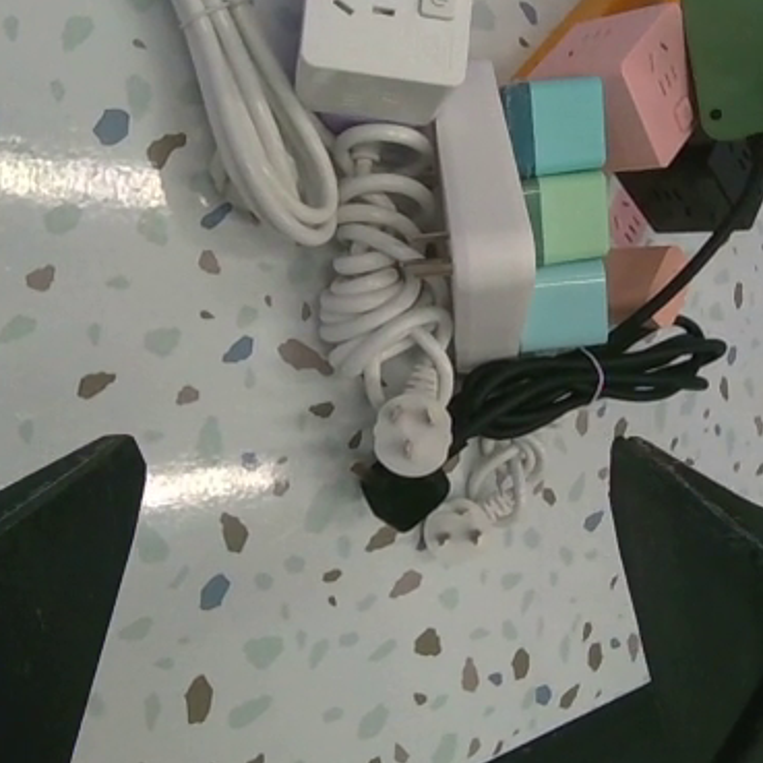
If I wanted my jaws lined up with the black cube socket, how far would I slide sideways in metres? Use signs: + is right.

+0.156

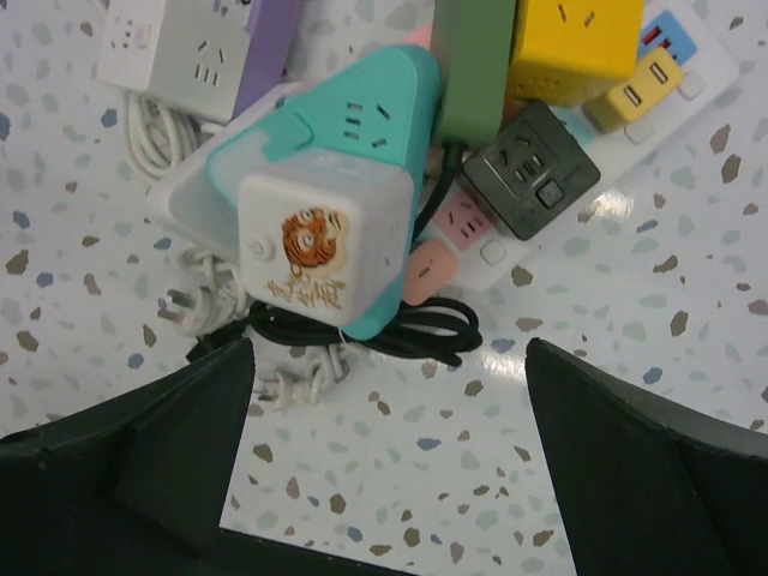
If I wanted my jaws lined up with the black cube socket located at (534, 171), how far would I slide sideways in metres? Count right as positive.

+0.081

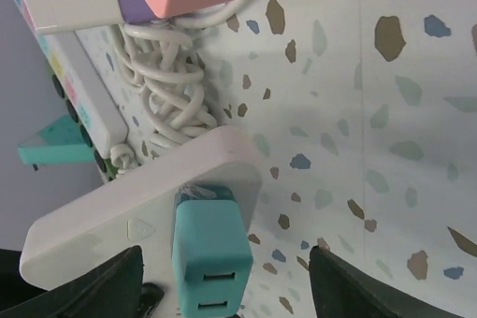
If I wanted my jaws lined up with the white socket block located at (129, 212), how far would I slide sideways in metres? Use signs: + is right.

-0.044

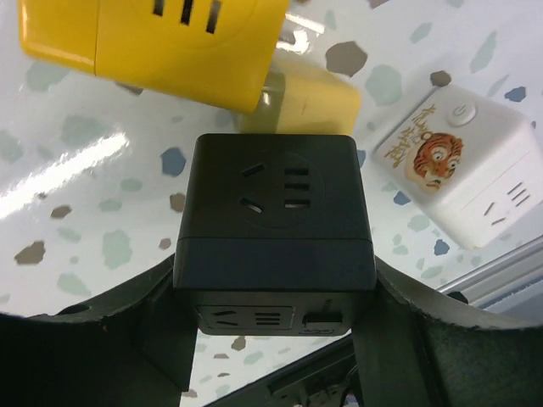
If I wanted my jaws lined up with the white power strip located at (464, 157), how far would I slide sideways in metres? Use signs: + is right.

+0.083

